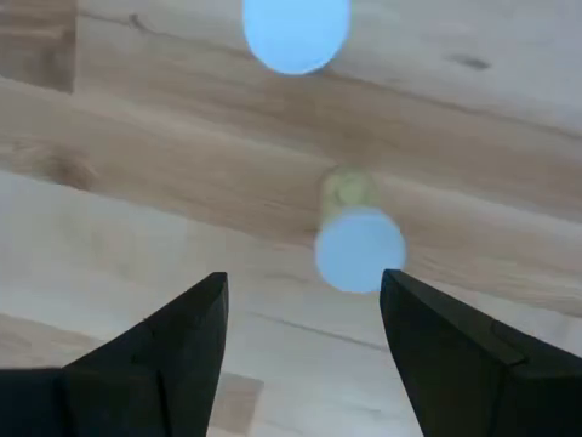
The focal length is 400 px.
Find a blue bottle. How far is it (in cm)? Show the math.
Pixel: (295, 27)
Edge pixels: (245, 37), (347, 37)
Apparent size = 347 - 245 = 102 px
Actual size ~ 2.4 cm
Depth = focal length * actual size / apparent size = 400 * 2.4 / 102 = 9.4 cm
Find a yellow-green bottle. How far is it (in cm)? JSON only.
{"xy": [359, 250], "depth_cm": 11.4}
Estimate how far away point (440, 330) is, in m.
0.075
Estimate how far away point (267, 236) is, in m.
0.183
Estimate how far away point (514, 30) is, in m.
0.141
